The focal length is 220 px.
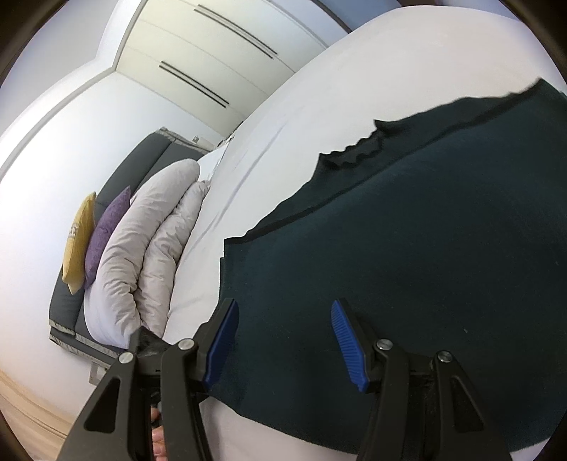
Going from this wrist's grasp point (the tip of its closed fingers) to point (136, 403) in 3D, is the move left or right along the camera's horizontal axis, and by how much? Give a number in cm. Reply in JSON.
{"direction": "left", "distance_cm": 5.1}

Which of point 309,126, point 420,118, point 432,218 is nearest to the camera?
point 432,218

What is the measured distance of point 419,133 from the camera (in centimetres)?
16.4

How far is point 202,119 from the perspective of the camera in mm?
2225

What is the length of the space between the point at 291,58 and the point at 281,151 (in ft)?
6.23

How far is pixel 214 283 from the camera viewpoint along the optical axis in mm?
432

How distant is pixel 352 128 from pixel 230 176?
0.57 m

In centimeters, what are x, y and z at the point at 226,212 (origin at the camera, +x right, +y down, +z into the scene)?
(-15.8, -8.5, 58.7)

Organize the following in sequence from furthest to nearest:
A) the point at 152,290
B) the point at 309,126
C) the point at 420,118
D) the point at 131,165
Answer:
the point at 131,165
the point at 152,290
the point at 309,126
the point at 420,118

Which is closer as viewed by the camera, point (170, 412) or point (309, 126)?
point (170, 412)

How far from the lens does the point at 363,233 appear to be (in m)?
0.16

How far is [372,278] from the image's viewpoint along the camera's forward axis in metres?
0.14

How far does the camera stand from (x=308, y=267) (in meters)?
0.19

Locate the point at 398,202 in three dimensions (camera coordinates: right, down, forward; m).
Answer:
(0.087, -0.030, 0.147)

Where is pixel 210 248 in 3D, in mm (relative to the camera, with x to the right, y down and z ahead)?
(-191, 13, 553)

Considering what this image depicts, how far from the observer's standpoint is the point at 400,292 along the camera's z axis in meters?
0.12

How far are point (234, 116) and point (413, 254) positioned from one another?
2.64 meters

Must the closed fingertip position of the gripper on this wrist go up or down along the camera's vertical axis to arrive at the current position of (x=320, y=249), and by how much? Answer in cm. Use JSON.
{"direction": "up", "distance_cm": 3.1}

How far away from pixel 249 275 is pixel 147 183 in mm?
870

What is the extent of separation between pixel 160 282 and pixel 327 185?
2.232 ft

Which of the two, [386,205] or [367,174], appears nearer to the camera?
[386,205]

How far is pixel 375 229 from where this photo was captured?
156 mm

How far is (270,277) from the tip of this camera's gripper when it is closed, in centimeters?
10.5

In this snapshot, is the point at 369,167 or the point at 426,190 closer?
the point at 426,190

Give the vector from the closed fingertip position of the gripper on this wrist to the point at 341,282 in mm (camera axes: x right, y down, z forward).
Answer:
(43, -7, 31)

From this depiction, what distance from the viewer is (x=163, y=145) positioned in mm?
1623

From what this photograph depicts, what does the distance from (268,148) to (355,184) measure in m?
0.45
